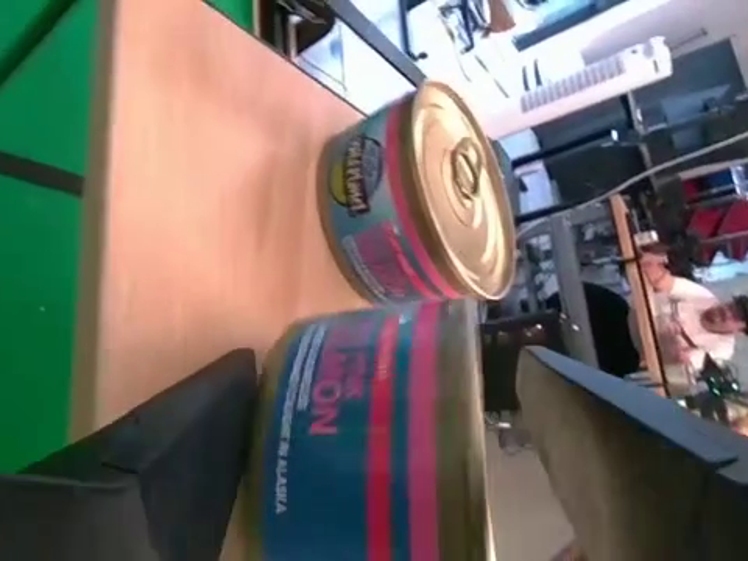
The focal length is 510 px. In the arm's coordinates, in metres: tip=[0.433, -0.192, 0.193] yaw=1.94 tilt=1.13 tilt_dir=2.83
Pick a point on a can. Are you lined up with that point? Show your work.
Can: at (415, 201)
Where the gripper would land if it went straight down: (3, 433)
Gap right in the picture ~ 0.033 m
Gap up in the picture ~ 0.063 m
Picture right, in the arm's axes = (cos(yaw), sin(yaw)) = (cos(1.94), sin(1.94)) = (-0.361, 0.933)
Picture up, in the arm's axes = (-sin(yaw), cos(yaw)) = (-0.933, -0.361)
Move = gap right * picture right + gap up * picture up = 0.033 * (-0.361, 0.933) + 0.063 * (-0.933, -0.361) = (-0.071, 0.008) m
New position = tip + move = (0.433, -0.192) + (-0.071, 0.008) = (0.362, -0.184) m
Length of the move = sqrt((-0.071)**2 + 0.008**2) = 0.071 m
Lined up (within 0.02 m)? 0.071 >= 0.02, so no
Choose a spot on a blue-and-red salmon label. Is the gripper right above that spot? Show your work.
Blue-and-red salmon label: at (379, 242)
Where the gripper would land if it went straight down: (3, 433)
Gap right in the picture ~ 0.038 m
Gap up in the picture ~ 0.056 m
Picture right, in the arm's axes = (cos(yaw), sin(yaw)) = (cos(1.94), sin(1.94)) = (-0.361, 0.933)
Picture up, in the arm's axes = (-sin(yaw), cos(yaw)) = (-0.933, -0.361)
Move = gap right * picture right + gap up * picture up = 0.038 * (-0.361, 0.933) + 0.056 * (-0.933, -0.361) = (-0.066, 0.015) m
New position = tip + move = (0.433, -0.192) + (-0.066, 0.015) = (0.367, -0.177) m
Length of the move = sqrt((-0.066)**2 + 0.015**2) = 0.068 m
Lined up (within 0.02 m)? 0.068 >= 0.02, so no
